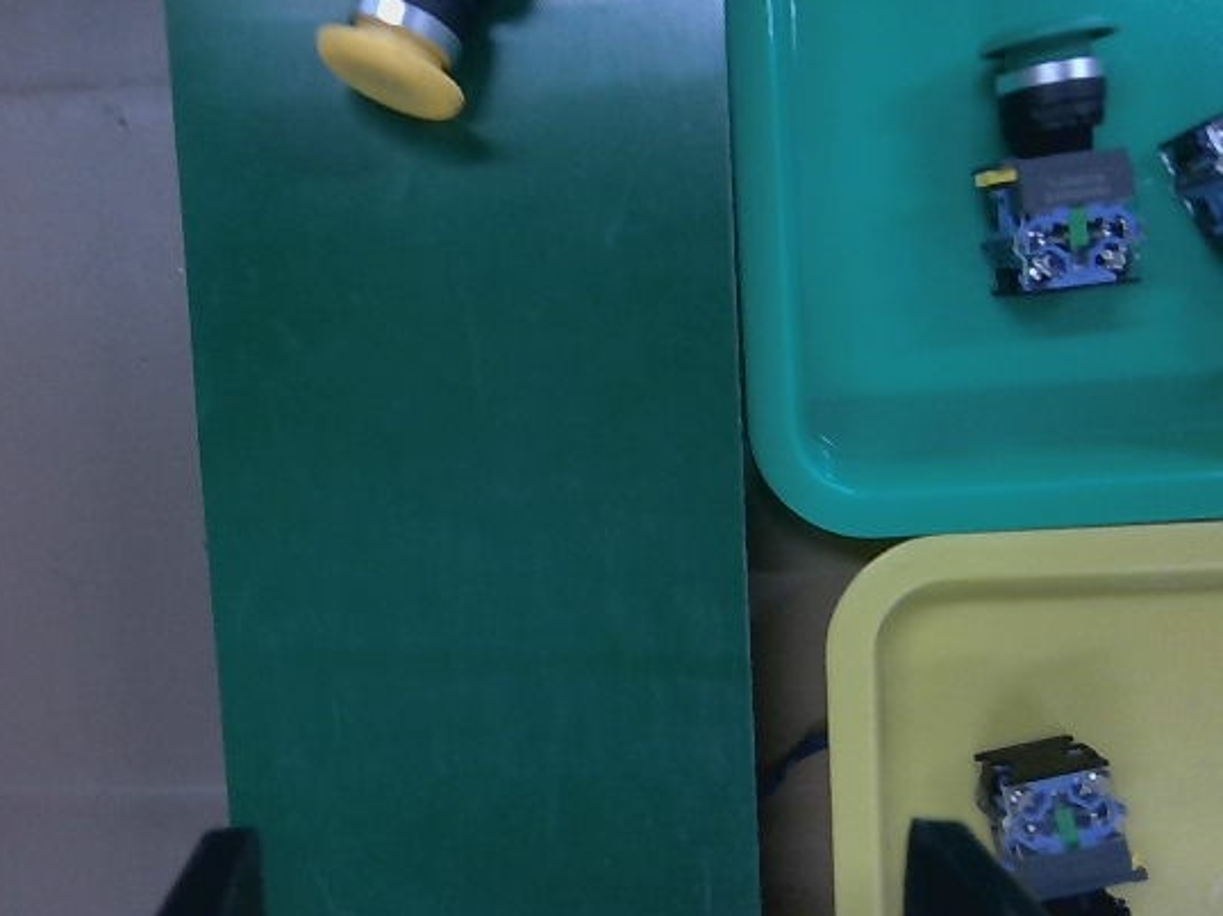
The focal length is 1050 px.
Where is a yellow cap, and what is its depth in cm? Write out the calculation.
Location: (392, 64)
Edges: (319, 29), (462, 100)
Size in pixels = sqrt((462 - 319)^2 + (100 - 29)^2) = 160 px
Actual size ≈ 3.9 cm
Distance = focal length * actual size / size in pixels = 1050 * 3.9 / 160 = 25.6 cm
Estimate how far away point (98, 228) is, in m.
0.36
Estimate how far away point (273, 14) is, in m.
0.28
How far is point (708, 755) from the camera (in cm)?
28.8
